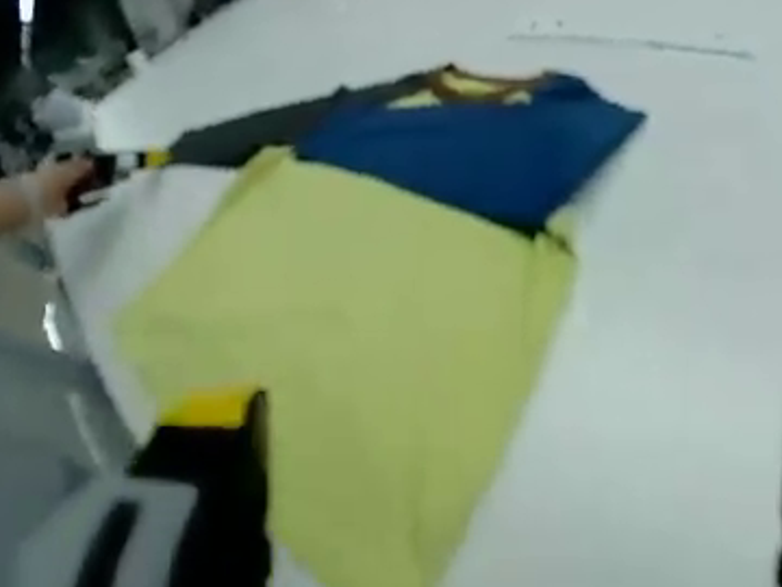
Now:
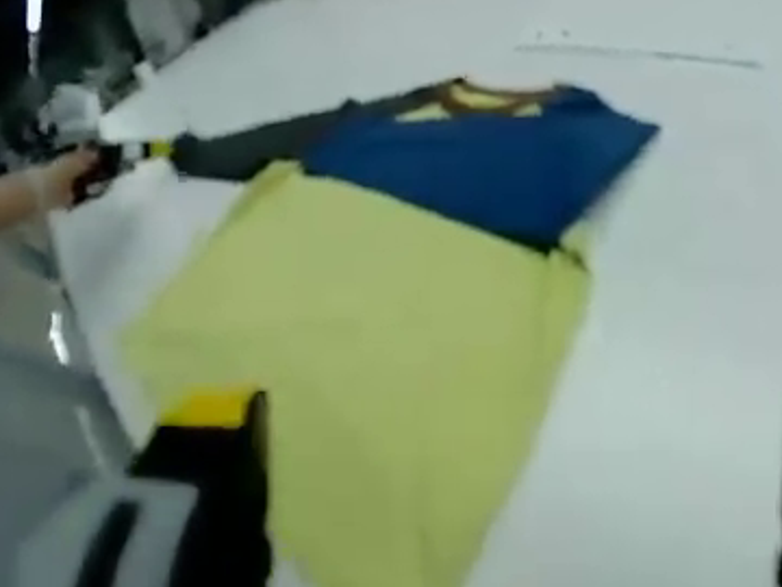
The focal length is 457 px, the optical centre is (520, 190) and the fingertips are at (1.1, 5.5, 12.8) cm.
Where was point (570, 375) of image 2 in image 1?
[556, 358]
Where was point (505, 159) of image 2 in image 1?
[494, 146]
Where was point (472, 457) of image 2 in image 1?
[460, 441]
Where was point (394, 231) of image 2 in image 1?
[384, 217]
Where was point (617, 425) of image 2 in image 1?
[603, 409]
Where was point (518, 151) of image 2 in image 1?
[507, 137]
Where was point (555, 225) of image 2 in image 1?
[541, 209]
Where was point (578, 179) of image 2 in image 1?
[566, 165]
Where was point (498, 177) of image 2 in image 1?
[487, 163]
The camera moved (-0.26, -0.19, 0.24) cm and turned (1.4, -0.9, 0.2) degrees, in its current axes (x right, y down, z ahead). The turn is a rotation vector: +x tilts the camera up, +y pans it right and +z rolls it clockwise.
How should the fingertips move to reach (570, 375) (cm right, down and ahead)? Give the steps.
In image 1: (556, 358)
Lens distortion: small
Without the rotation = (556, 358) rotated by (-1.4, 0.9, -0.2) degrees = (564, 371)
Disparity in x = 564 - 570 = -6 px, too small to triangulate
Depth: about 22.0 cm
Right of the camera: about 2.6 cm
Down from the camera: about 9.5 cm
From the fingertips = (right, down, depth) - fingertips = (2.6, 9.5, 22.0) - (1.1, 5.5, 12.8) = (1.5, 4.0, 9.2) cm
Between the fingers? no
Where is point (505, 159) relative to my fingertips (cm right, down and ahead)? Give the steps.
In image 1: (494, 146)
Lens distortion: small
Without the rotation = (494, 146) rotated by (-1.4, 0.9, -0.2) degrees = (501, 157)
Disparity in x = 501 - 505 = -4 px, too small to triangulate
Depth: about 35.8 cm
Right of the camera = (x - centre x) * depth / focal length = (505 - 520) * 35.8 / 457 = -1.2 cm
Down from the camera = (y - centre y) * depth / focal length = (159 - 190) * 35.8 / 457 = -2.4 cm
From the fingertips = (right, down, depth) - fingertips = (-1.2, -2.4, 35.8) - (1.1, 5.5, 12.8) = (-2.3, -7.9, 23.0) cm
Between the fingers? no
